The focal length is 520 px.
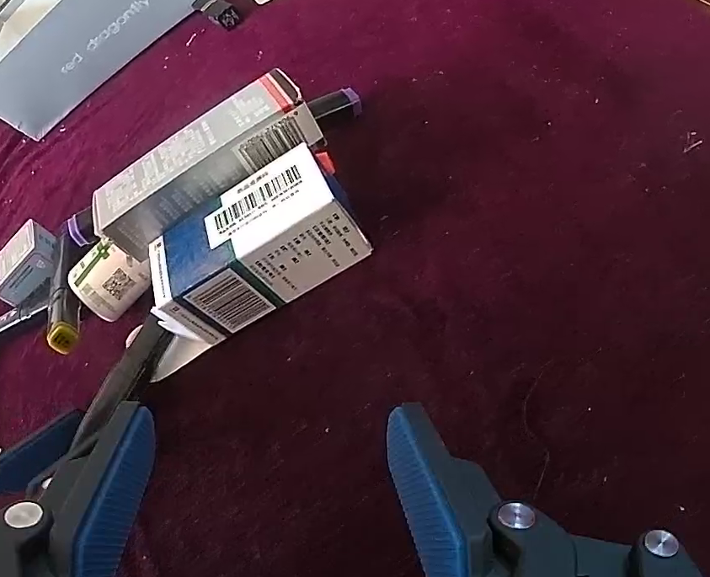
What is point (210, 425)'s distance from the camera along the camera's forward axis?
7.41 inches

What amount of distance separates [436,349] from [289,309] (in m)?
0.064

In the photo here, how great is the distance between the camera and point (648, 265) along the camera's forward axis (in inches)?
5.60

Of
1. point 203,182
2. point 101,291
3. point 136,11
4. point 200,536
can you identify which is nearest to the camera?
point 200,536

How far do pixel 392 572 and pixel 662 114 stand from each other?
0.178 m

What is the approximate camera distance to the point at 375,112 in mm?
233

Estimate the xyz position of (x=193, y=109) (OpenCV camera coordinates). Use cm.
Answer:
(-10.5, -11.9, 32.0)

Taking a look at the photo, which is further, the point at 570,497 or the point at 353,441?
the point at 353,441

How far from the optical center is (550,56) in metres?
0.200

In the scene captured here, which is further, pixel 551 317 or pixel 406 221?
pixel 406 221

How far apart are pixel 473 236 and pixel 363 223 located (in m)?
0.047

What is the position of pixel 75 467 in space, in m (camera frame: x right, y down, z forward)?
(-0.051, 0.034, 0.082)

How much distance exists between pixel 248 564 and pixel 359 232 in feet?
0.397

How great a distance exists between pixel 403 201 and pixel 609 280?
8.6cm

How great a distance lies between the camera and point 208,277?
17.9cm

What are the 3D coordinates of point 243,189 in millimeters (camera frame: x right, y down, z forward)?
(-41, -37, 189)

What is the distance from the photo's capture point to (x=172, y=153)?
19.1 centimetres

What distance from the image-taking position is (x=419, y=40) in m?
0.246

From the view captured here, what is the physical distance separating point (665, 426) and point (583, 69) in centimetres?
14.3

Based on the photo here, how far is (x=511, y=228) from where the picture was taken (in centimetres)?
17.2

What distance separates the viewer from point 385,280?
186 mm

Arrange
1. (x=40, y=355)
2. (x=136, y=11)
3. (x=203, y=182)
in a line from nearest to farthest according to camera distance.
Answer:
(x=203, y=182) → (x=40, y=355) → (x=136, y=11)

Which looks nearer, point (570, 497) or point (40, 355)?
point (570, 497)
